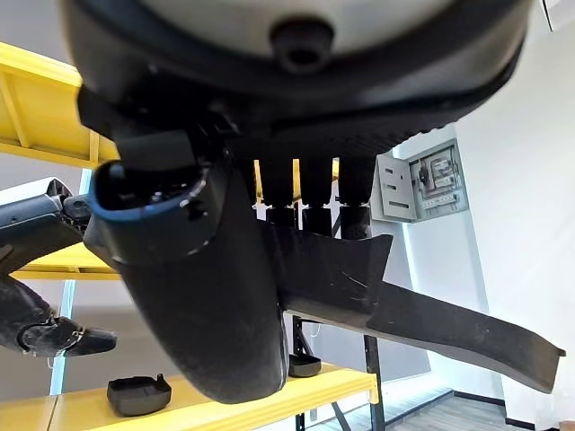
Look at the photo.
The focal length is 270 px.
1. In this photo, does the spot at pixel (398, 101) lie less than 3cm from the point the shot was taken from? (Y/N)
N
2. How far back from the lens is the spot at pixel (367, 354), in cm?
98cm
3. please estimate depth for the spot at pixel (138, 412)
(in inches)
26in
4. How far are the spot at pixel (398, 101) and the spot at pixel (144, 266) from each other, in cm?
6cm
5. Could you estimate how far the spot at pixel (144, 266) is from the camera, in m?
0.06m
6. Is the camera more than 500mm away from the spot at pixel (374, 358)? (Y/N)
Y
